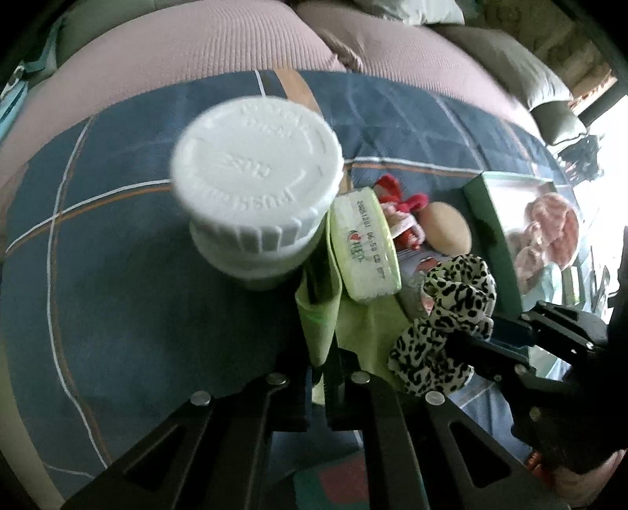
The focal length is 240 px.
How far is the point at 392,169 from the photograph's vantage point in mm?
174

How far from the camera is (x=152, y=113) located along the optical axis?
5.73 inches

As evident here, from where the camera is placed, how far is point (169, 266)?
4.94 inches

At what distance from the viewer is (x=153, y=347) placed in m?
0.113

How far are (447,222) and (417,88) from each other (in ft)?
0.734

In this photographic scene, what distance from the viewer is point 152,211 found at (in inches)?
5.07

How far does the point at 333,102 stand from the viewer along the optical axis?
181 millimetres

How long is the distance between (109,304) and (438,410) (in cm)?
17.4

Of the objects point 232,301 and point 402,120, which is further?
point 402,120

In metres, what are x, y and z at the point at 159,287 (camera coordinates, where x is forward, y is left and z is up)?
(0.121, 0.090, -0.010)

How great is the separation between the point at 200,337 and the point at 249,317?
0.031 m

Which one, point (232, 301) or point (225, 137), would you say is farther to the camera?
point (232, 301)

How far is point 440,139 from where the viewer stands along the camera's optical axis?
0.204 m

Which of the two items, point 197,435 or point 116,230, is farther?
point 116,230

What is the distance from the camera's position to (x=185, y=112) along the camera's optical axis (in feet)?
0.496

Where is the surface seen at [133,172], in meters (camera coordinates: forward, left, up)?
(0.130, 0.132, 0.072)

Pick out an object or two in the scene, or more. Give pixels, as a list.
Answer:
- green cloth (318, 321)

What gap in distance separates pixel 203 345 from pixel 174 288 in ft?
0.121
